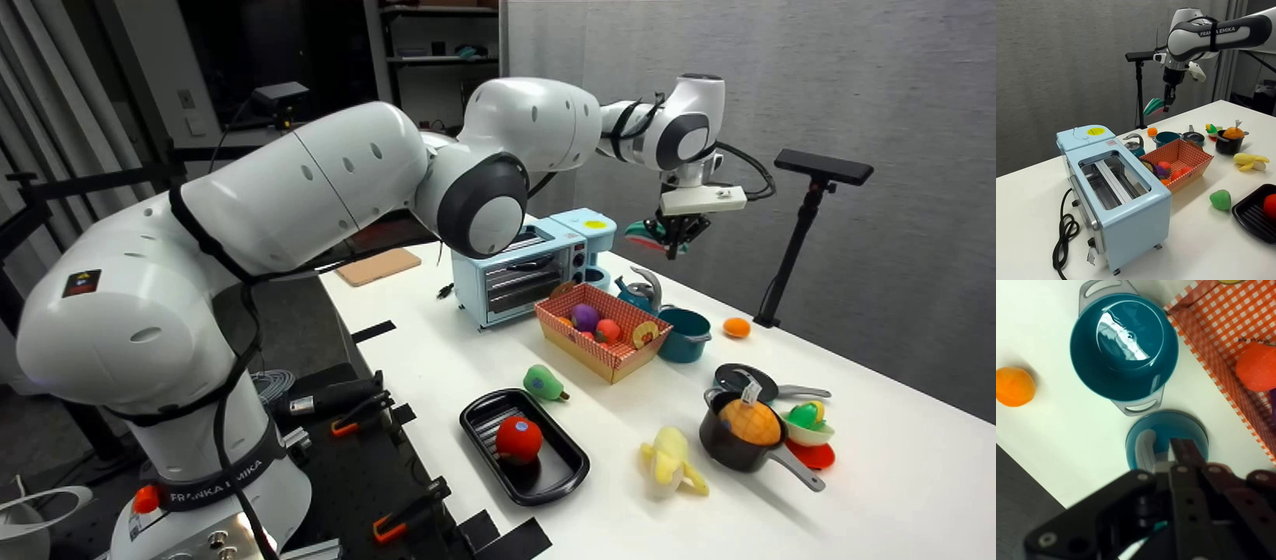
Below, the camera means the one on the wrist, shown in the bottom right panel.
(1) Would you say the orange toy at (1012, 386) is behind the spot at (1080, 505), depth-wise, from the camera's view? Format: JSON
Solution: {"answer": true}
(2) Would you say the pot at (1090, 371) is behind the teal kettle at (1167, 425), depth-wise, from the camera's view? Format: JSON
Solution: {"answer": false}
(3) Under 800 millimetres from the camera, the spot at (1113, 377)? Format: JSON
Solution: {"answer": true}
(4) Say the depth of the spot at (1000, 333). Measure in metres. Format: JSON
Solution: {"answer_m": 0.374}
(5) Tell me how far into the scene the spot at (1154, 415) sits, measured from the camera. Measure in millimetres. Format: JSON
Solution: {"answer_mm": 406}
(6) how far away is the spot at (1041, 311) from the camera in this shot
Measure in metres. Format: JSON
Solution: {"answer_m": 0.357}
